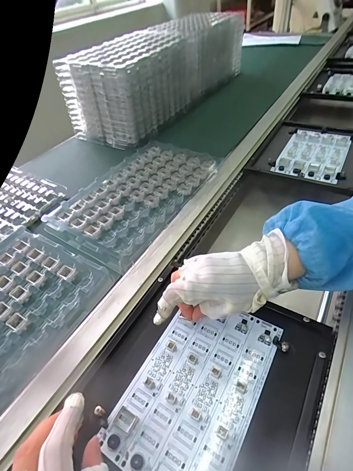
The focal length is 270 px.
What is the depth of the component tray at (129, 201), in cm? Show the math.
Edges: (44, 229), (217, 160)
Physical span ≈ 36.6 cm
Apparent span = √((217 − 44)² + (229 − 160)²) = 186 px
Distance = focal length × physical span / apparent span = 270 × 36.6 / 186 = 53.1 cm
